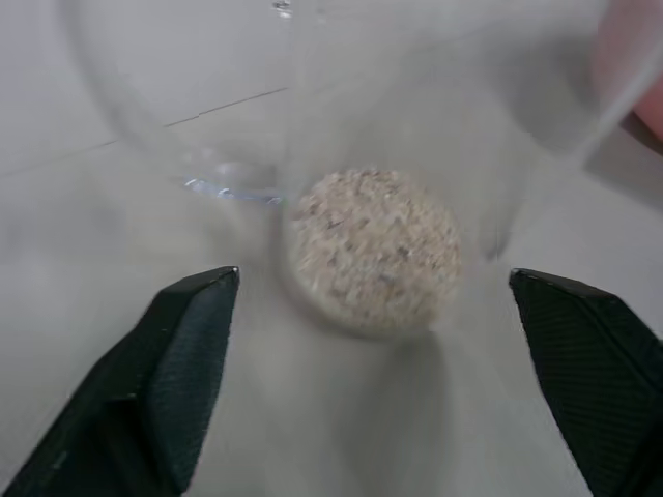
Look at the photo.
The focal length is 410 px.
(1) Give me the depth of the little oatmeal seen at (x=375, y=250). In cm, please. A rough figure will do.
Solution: 13 centimetres
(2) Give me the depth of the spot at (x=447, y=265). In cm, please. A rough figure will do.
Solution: 13 centimetres
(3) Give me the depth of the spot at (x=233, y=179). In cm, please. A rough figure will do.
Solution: 14 centimetres
